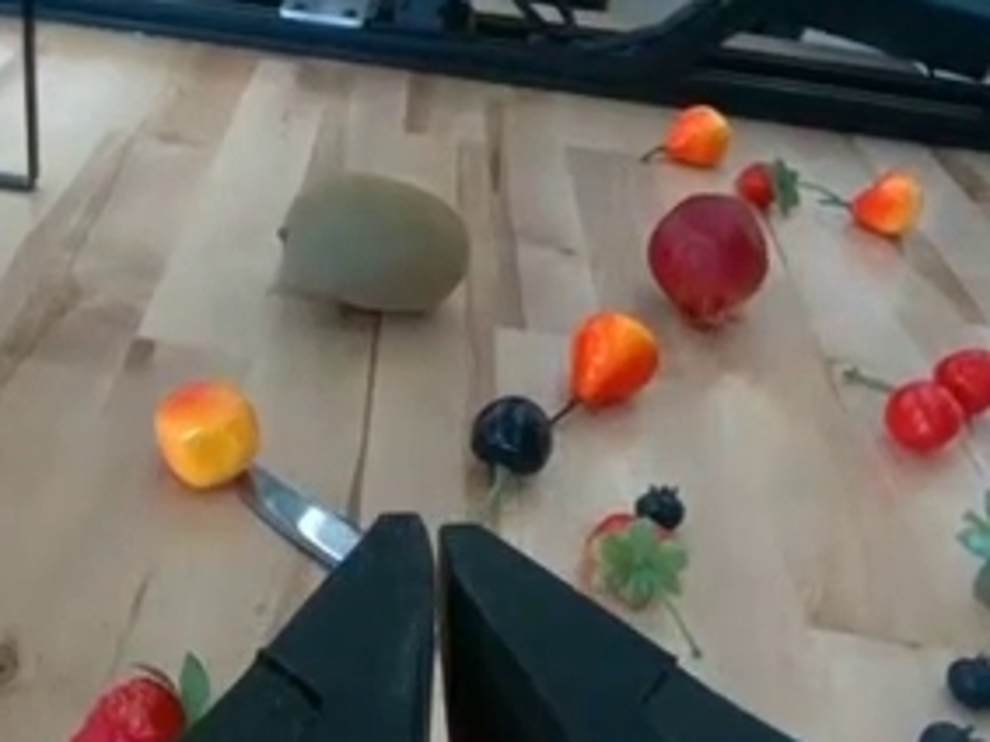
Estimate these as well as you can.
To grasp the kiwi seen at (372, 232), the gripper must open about 49 mm.
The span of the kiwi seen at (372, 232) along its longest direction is 70 mm.
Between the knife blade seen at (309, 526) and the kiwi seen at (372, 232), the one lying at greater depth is the kiwi.
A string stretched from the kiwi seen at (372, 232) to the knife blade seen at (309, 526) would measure 132 mm.
